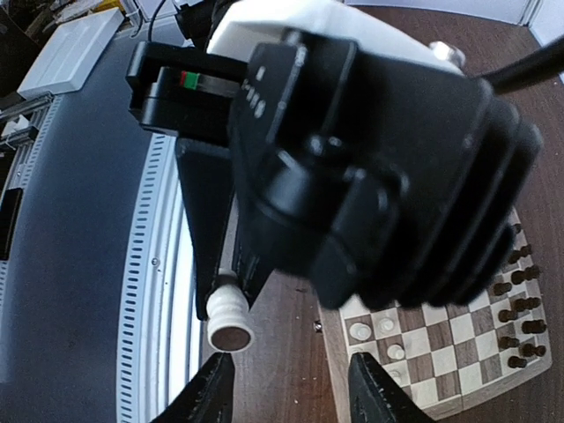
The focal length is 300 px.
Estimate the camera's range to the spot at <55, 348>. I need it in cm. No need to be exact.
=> 35 centimeters
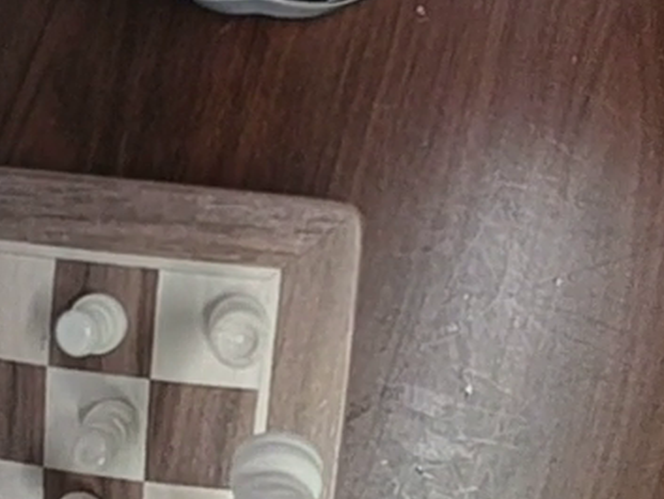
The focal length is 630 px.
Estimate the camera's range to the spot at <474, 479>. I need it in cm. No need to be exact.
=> 20 centimeters
